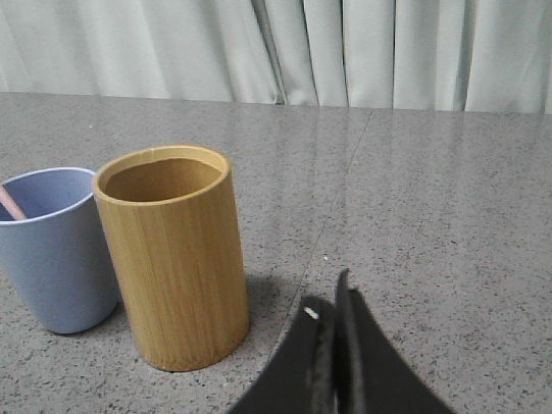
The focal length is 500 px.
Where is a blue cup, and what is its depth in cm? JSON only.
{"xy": [55, 260], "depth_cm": 33.0}
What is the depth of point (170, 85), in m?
0.853
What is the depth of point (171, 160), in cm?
34.0
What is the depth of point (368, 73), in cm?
76.6
